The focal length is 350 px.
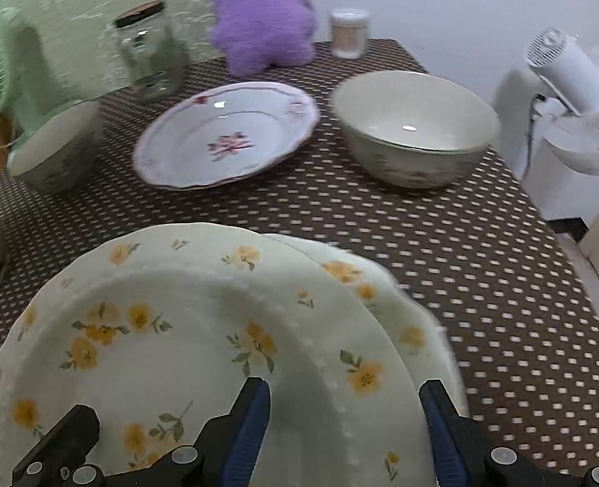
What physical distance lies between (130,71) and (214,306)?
418 millimetres

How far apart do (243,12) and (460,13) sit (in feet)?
1.244

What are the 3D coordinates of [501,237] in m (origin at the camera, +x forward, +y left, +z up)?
(0.237, -0.152, 0.009)

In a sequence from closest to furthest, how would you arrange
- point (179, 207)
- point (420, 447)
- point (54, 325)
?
point (420, 447)
point (54, 325)
point (179, 207)

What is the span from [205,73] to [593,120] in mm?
632

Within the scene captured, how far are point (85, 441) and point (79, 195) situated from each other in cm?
30.6

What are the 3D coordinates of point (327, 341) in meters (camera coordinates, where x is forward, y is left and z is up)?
(0.109, -0.009, -0.031)

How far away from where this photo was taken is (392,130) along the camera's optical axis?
0.924ft

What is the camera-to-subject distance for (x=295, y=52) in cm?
42.6

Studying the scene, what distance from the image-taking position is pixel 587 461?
126mm

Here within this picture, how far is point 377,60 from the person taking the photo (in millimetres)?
450

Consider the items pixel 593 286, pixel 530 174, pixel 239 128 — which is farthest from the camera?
pixel 593 286

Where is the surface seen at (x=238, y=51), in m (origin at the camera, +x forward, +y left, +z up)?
(0.413, 0.086, 0.255)

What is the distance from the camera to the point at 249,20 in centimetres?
38.9

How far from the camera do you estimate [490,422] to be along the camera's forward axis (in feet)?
0.515

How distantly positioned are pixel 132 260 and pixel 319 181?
180mm

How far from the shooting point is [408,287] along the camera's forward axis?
0.717 ft

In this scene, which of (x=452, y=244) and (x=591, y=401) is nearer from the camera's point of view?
(x=591, y=401)

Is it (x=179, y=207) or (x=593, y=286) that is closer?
(x=179, y=207)

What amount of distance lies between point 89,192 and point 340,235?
275 millimetres

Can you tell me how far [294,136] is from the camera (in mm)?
291

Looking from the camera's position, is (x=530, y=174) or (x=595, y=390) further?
(x=530, y=174)

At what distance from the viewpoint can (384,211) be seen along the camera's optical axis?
263 mm
